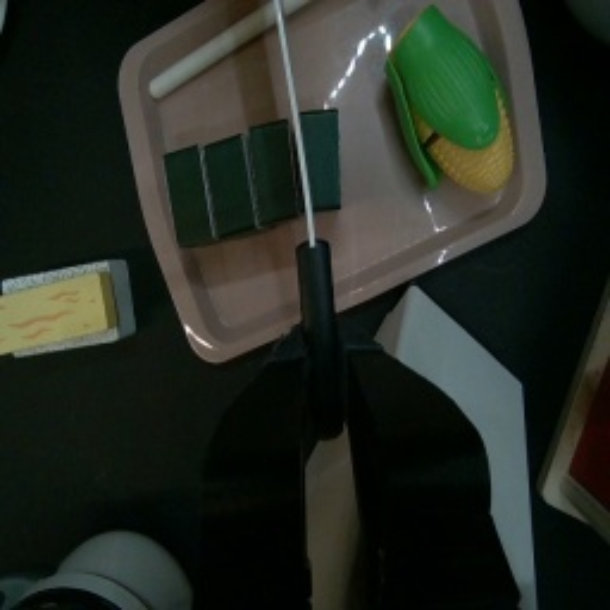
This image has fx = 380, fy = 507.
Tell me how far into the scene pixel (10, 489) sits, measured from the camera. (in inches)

I'd estimate 10.1 in.

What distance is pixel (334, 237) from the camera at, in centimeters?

Close to 22.5 cm.

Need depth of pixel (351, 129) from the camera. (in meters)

Roughly 0.219 m.

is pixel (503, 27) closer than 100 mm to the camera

no

